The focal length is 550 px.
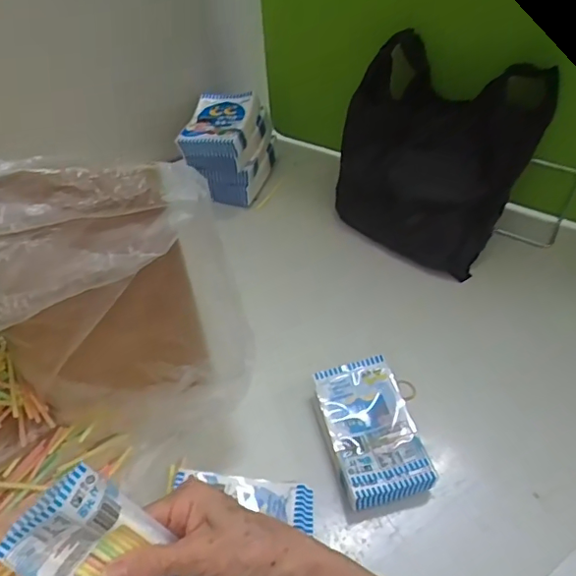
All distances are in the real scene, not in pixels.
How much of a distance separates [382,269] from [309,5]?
0.397m

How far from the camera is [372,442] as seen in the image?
0.451 metres

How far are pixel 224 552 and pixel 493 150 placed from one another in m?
0.439

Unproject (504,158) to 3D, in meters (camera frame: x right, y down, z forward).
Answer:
(0.214, -0.128, 0.545)

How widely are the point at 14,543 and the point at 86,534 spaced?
3.8cm

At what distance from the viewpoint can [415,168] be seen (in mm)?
580

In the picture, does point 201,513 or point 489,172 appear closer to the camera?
point 201,513

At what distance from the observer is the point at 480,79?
53.0cm

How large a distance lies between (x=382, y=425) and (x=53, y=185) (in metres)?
0.316

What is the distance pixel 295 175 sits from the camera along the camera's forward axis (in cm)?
68.9

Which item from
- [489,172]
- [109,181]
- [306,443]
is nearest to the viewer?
[109,181]

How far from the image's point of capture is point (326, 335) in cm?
66.2

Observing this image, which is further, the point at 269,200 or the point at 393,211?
the point at 269,200

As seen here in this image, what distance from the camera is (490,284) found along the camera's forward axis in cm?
81.8

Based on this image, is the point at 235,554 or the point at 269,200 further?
the point at 269,200

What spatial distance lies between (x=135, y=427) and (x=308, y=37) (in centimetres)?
58.4

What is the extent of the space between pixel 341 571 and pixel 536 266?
489mm

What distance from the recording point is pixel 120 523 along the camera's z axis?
33.1 cm

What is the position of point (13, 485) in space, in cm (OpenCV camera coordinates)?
(-22.1, 15.8, 44.5)

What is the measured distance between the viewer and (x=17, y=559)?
0.304 meters

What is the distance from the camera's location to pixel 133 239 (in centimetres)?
31.4

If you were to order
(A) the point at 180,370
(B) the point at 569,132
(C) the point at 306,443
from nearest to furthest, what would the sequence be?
(A) the point at 180,370 < (C) the point at 306,443 < (B) the point at 569,132

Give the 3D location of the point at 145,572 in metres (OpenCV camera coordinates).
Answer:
(-0.084, 0.168, 0.326)
